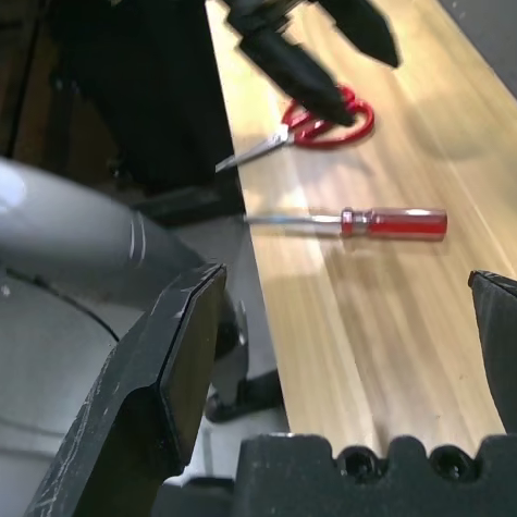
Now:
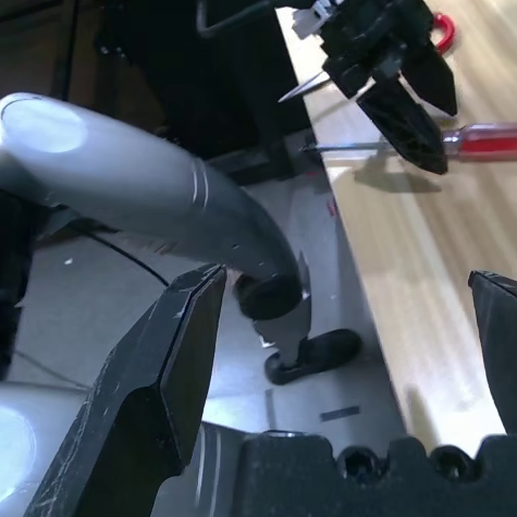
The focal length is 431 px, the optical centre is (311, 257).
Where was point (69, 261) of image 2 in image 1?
[6, 291]
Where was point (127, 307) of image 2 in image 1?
[67, 340]
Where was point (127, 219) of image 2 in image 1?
[64, 271]
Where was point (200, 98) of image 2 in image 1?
[155, 136]
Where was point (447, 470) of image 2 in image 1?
on the gripper
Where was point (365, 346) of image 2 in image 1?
hidden
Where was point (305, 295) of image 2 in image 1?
[242, 340]
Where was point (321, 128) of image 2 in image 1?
[250, 200]
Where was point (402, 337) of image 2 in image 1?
[304, 400]
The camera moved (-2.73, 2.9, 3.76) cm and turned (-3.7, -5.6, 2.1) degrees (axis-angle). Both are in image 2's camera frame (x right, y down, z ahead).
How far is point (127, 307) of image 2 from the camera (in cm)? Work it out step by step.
Same point in image 1: (67, 340)
Lens distortion: small
Corrected for the turn = (67, 340) rotated by (3.7, 5.6, -2.1) degrees = (125, 316)
Shift in y = 316 - 307 = 9 px, too small to triangulate
Depth by eye ≈ 105.4 cm
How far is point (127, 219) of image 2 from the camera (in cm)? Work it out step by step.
Same point in image 1: (64, 271)
Lens distortion: small
Corrected for the turn = (64, 271) rotated by (3.7, 5.6, -2.1) degrees = (117, 251)
Shift in y = 251 - 219 = 32 px
Pixels from centre = 251 - 257 = -6 px
Depth = (focal length · move down - pixels from centre · move ahead) / shift = (431 · 2.9 - (-6) · 3.76) / 32 = (1249.9 - (-22.56)) / 32 = 1272.46 / 32 = 39.8 cm
